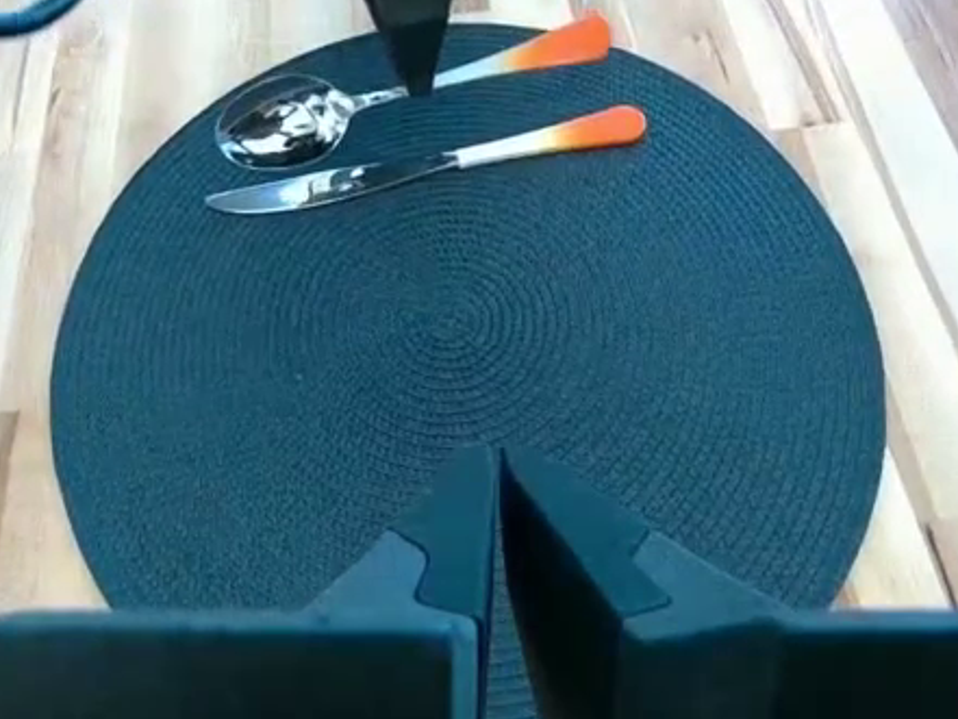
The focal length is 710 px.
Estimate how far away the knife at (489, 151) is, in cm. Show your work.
Physical size ≈ 23.1 cm
Opposite edges: (212, 207), (645, 120)
Size in pixels = sqrt((645 - 212)^2 + (207 - 120)^2) = 442 px
Depth = focal length * physical size / size in pixels = 710 * 23.1 / 442 = 37.1 cm
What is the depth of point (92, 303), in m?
0.35
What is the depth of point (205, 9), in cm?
43.0
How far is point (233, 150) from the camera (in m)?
0.38
